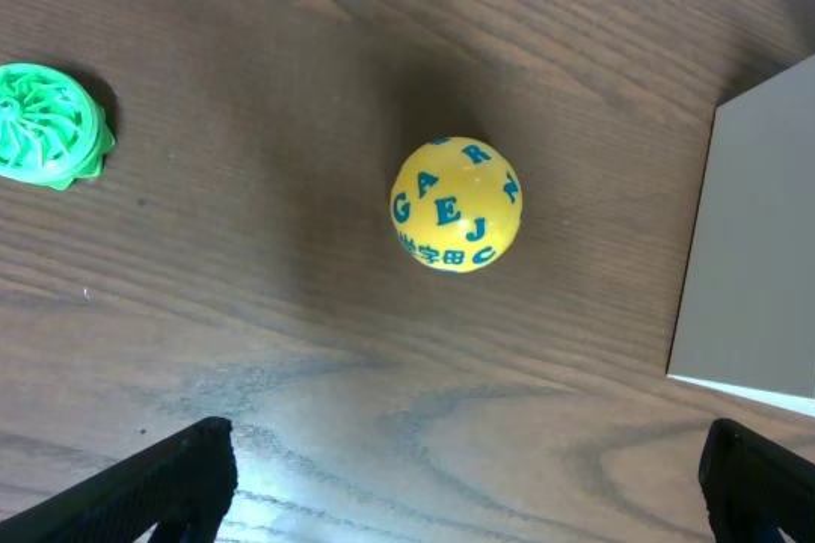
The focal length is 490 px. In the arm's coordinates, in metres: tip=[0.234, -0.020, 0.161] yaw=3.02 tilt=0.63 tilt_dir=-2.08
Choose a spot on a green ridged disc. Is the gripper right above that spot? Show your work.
Green ridged disc: at (36, 124)
Going straight down, the gripper lands at: (371, 372)
Gap right in the image ≈ -0.150 m
Gap up in the image ≈ 0.109 m
Image right, in the arm's axes = (cos(yaw), sin(yaw)) = (cos(3.02), sin(3.02)) = (-0.993, 0.121)
Image up, in the arm's axes = (-sin(yaw), cos(yaw)) = (-0.121, -0.993)
Move = gap right * image right + gap up * image up = -0.150 * (-0.993, 0.121) + 0.109 * (-0.121, -0.993) = (0.136, -0.126) m
Target = tip + move = (0.234, -0.020) + (0.136, -0.126) = (0.370, -0.146) m
Length of the move = sqrt(0.136^2 + (-0.126)^2) = 0.185 m
Lined up (within 0.02 m)? 0.185 >= 0.02, so no
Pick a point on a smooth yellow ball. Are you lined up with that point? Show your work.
Smooth yellow ball: at (456, 204)
Going straight down, the gripper lands at: (371, 372)
Gap right in the image ≈ 0.028 m
Gap up in the image ≈ 0.077 m
Image right, in the arm's axes = (cos(yaw), sin(yaw)) = (cos(3.02), sin(3.02)) = (-0.993, 0.121)
Image up, in the arm's axes = (-sin(yaw), cos(yaw)) = (-0.121, -0.993)
Move = gap right * image right + gap up * image up = 0.028 * (-0.993, 0.121) + 0.077 * (-0.121, -0.993) = (-0.037, -0.073) m
Target = tip + move = (0.234, -0.020) + (-0.037, -0.073) = (0.197, -0.093) m
Length of the move = sqrt((-0.037)^2 + (-0.073)^2) = 0.082 m
Lined up (within 0.02 m)? 0.082 >= 0.02, so no
